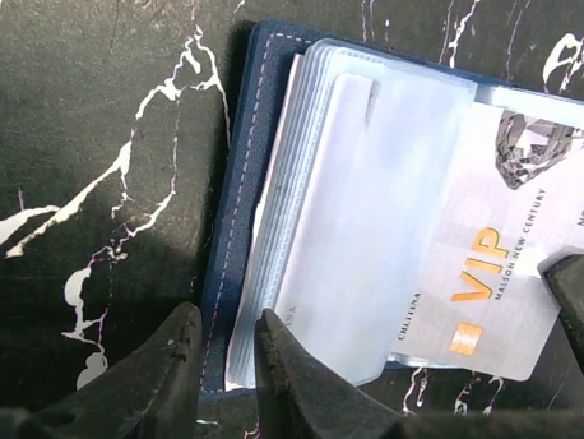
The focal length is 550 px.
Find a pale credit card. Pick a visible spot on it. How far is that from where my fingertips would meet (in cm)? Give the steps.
Where the fingertips would meet: pixel (224, 317), depth ≈ 14.9 cm
Pale credit card: pixel (534, 169), depth ≈ 16.7 cm
Forward = object depth − fingertip depth = 16.7 − 14.9 = 1.8 cm
Right of the fingertips ≈ 9.4 cm
Down from the fingertips ≈ -4.3 cm
Distance = √(forward² + right² + down²) = √(1.8² + 9.4² + (-4.3)²) = 10.5 cm
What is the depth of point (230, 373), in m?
0.156
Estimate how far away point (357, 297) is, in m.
0.163
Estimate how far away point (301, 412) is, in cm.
7.7
